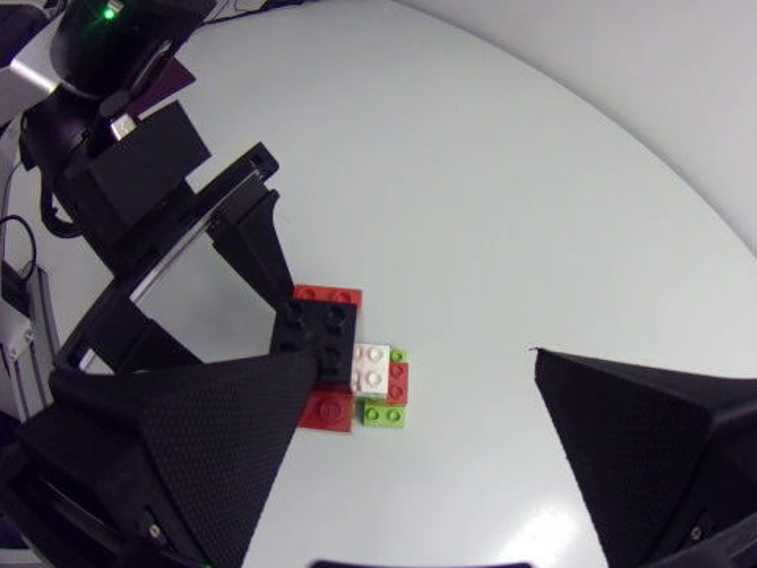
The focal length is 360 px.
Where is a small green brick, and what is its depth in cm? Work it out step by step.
Pixel: (384, 415)
Opposite edges: (362, 412), (405, 417)
Size in the image = sqrt((405 - 362)**2 + (417 - 412)**2) = 43 px
Actual size ~ 3.3 cm
Distance from the camera = focal length * actual size / size in the image = 360 * 3.3 / 43 = 27.6 cm
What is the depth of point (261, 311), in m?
0.298
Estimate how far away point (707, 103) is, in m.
0.412
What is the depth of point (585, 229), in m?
0.407
